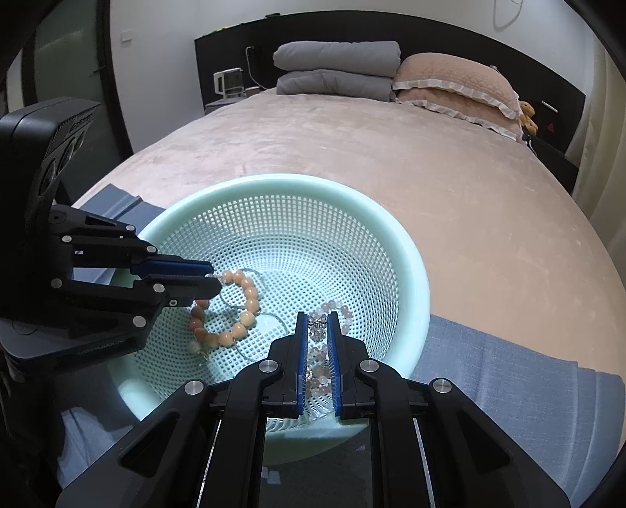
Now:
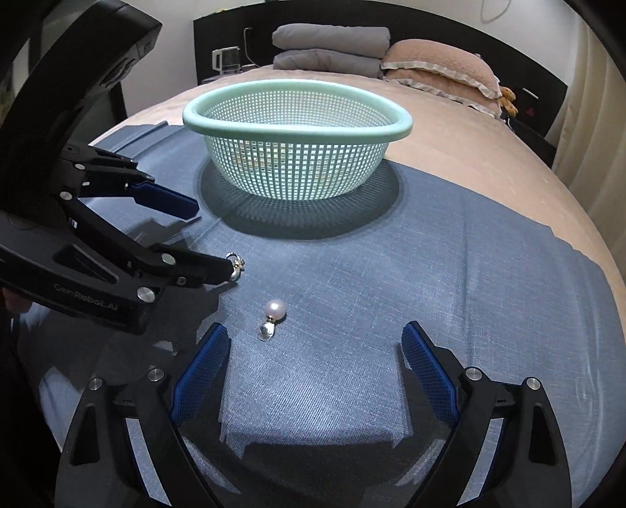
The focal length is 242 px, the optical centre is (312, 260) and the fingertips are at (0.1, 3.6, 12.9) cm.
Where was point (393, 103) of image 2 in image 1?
[403, 234]
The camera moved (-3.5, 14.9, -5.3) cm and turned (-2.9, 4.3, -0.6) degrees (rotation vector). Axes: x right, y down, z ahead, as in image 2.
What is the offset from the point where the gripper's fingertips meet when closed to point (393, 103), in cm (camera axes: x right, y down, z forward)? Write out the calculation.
Match in image 1: (403, 234)
Lens distortion: too large to triangulate
Estimated depth ~ 20.8 cm
Right of the camera ~ 8.7 cm
Down from the camera ~ -16.8 cm
From the fingertips = (right, down, depth) - fingertips = (8.7, -16.8, 20.8) - (0.1, 3.6, 12.9) = (8.6, -20.4, 7.9) cm
Would the fingertips close on that exact spot? no
